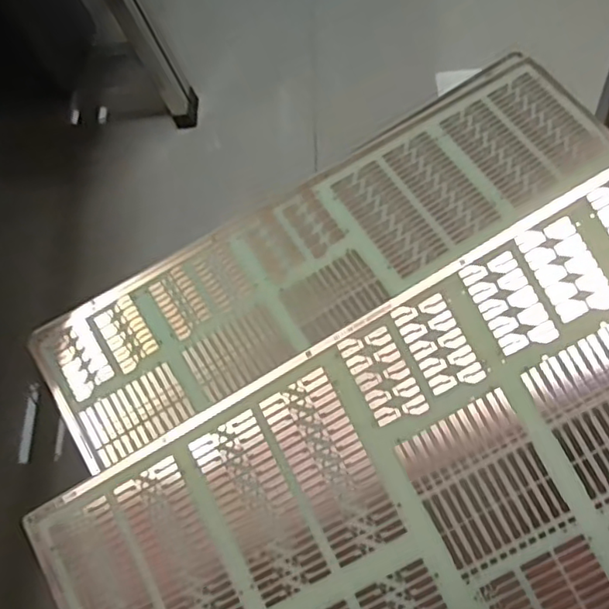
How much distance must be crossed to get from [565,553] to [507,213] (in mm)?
262

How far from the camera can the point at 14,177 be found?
4.301ft

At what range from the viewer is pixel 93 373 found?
1.490 feet

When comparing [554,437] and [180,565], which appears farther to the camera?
[180,565]

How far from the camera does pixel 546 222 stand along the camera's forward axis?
0.301 m

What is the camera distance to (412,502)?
29.5 centimetres

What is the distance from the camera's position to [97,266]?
1371 mm

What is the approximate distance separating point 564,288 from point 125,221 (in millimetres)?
1182

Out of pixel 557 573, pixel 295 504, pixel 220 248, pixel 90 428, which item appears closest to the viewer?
pixel 557 573

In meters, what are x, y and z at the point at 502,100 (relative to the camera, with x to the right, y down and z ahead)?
(0.167, -0.166, 0.486)

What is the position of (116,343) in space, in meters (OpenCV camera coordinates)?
(-0.129, 0.033, 0.462)

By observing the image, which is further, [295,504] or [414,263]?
[414,263]

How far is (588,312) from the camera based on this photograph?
11.08 inches

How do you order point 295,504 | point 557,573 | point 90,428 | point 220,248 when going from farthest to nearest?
point 220,248 → point 90,428 → point 295,504 → point 557,573

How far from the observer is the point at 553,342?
28.5 centimetres

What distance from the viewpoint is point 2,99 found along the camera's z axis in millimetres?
1252

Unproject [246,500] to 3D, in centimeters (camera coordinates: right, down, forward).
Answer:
(-3.1, 11.2, 33.0)

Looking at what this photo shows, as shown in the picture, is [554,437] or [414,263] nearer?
[554,437]

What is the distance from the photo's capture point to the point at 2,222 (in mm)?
1338

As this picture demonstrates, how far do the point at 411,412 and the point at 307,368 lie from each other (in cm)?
6.6

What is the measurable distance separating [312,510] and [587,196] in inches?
8.94

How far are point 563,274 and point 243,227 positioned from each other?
0.266 metres

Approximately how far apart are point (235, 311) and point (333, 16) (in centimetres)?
129.3
